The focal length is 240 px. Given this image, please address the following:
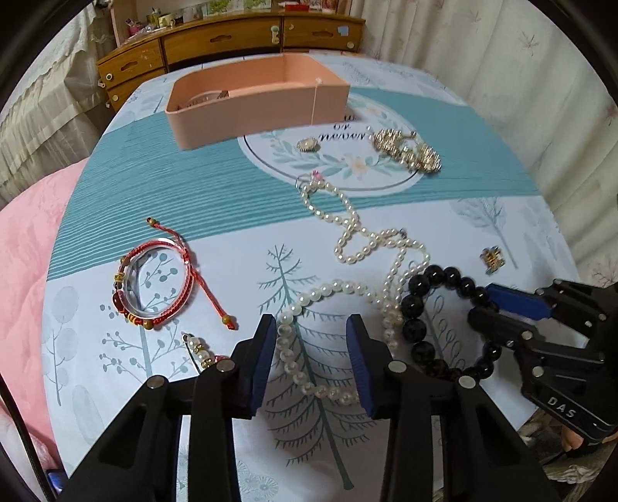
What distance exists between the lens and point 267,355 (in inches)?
3.71

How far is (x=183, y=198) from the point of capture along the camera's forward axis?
0.168 metres

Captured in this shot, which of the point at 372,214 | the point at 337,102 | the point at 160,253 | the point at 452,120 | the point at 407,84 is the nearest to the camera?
the point at 160,253

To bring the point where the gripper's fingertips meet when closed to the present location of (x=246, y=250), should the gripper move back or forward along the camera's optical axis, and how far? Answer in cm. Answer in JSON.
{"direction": "forward", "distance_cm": 2.2}

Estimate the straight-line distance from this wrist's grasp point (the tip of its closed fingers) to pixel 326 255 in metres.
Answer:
0.048

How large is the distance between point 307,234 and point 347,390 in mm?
103

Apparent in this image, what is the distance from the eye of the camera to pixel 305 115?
205mm

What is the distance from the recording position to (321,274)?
14.9 cm

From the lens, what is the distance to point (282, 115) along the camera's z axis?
0.648ft

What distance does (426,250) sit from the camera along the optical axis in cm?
16.3

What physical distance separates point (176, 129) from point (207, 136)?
1.27 inches

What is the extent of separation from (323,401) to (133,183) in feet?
0.790

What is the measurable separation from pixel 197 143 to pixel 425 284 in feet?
0.749

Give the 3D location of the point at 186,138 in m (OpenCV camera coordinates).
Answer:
(-0.113, -0.116, 0.180)

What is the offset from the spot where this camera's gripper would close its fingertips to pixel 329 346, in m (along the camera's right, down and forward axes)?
(0.013, 0.014, 0.000)

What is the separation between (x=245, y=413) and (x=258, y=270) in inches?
3.78

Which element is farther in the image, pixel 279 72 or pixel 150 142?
pixel 279 72

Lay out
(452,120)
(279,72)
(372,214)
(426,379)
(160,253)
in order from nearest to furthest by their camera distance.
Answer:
1. (426,379)
2. (160,253)
3. (372,214)
4. (279,72)
5. (452,120)

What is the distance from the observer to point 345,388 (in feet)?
0.396

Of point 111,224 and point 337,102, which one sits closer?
point 111,224

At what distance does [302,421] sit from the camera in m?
0.111

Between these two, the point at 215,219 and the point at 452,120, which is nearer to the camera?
the point at 215,219

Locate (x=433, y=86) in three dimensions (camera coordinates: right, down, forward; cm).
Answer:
(26.9, -37.2, 34.7)

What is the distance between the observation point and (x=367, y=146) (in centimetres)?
21.0

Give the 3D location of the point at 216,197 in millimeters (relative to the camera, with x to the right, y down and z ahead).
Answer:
(-71, -50, 170)

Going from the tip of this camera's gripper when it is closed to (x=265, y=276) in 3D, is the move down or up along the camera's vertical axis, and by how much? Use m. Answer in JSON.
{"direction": "up", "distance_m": 0.026}

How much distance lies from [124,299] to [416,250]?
0.689 ft
